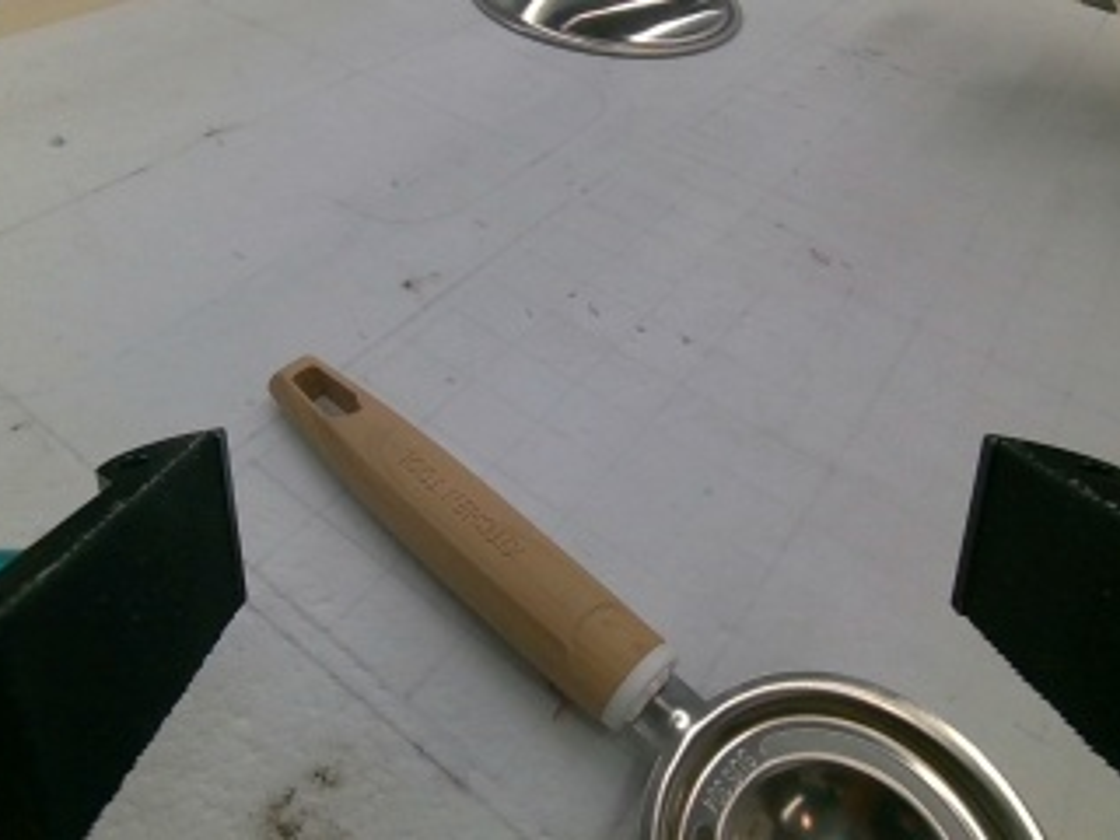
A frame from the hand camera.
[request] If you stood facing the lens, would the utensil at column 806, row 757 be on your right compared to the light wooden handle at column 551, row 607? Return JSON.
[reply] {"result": "no"}
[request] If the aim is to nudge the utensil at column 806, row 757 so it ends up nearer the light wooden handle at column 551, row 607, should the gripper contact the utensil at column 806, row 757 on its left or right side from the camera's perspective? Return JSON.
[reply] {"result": "right"}
